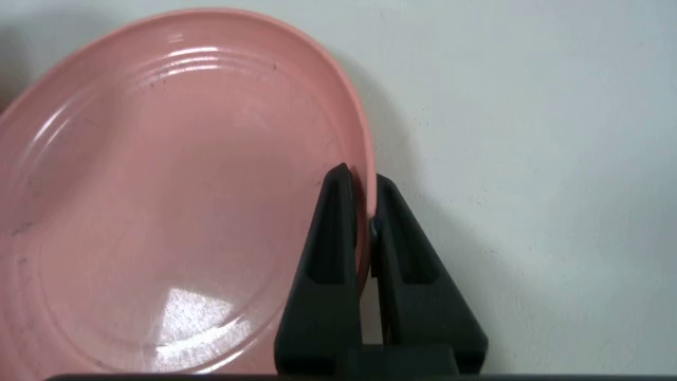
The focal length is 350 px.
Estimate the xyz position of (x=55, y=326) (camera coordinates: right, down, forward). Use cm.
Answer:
(-11.6, 5.7, 14.1)

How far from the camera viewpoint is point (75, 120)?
0.172 meters

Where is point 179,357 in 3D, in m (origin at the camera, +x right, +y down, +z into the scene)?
(-0.060, 0.064, 0.130)

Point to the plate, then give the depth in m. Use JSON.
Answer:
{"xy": [181, 212], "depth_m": 0.151}

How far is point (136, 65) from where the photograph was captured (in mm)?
172

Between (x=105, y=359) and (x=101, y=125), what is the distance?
0.110 meters

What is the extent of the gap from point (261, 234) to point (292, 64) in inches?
2.96

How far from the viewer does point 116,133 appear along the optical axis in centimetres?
17.0

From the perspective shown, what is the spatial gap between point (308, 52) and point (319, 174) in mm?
51

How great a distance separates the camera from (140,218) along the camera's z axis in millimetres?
155

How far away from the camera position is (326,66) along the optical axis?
13.7 cm

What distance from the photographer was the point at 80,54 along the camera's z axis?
0.167 meters

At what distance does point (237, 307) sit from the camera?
5.29 inches

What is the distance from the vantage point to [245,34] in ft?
0.512

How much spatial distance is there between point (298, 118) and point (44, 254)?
0.131m
